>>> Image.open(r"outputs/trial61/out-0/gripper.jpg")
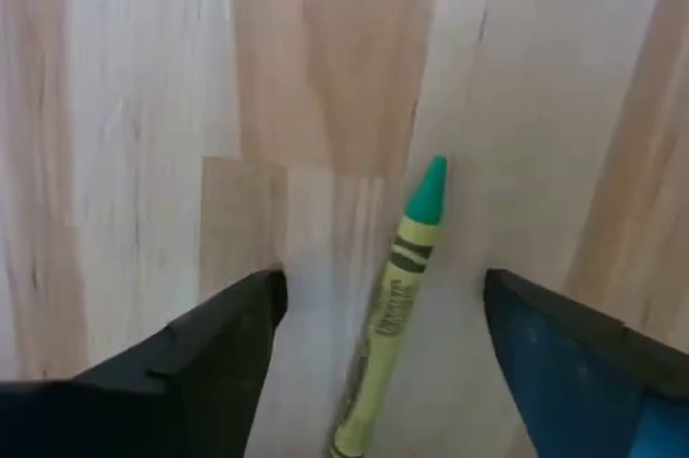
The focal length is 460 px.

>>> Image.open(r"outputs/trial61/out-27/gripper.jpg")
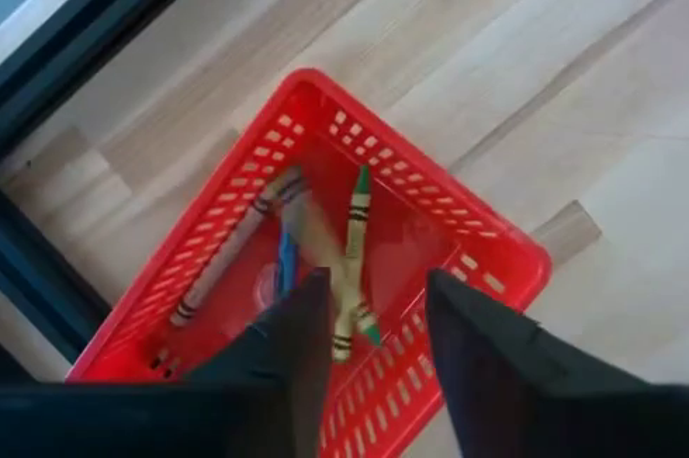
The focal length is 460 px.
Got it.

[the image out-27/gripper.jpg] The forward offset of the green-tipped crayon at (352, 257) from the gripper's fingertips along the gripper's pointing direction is 9 cm.
